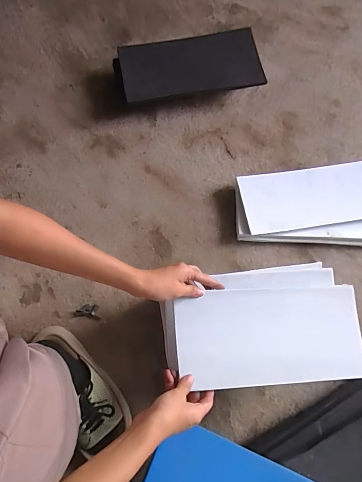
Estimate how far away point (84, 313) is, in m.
0.634
